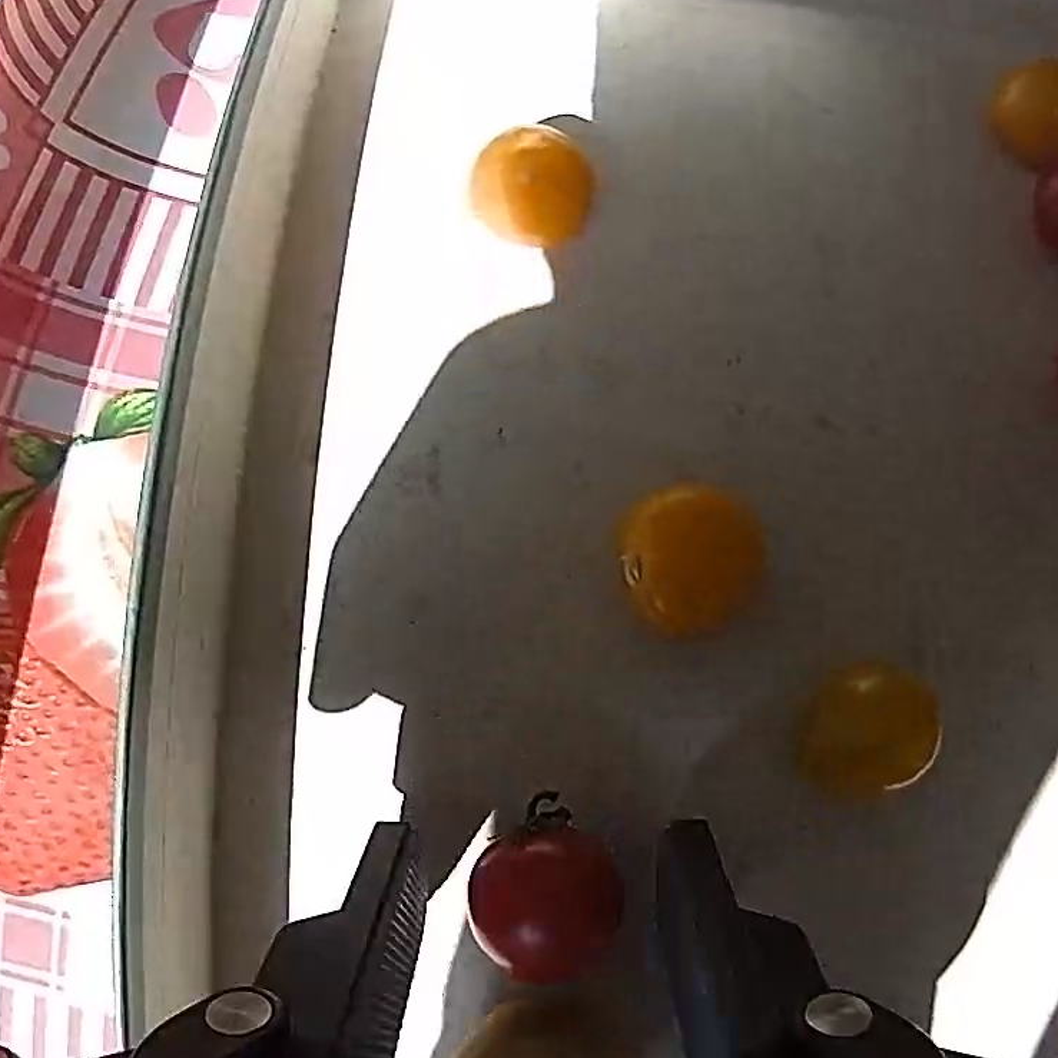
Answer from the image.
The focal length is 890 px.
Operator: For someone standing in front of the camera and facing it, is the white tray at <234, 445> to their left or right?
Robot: right
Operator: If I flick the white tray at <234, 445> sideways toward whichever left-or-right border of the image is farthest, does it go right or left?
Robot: right
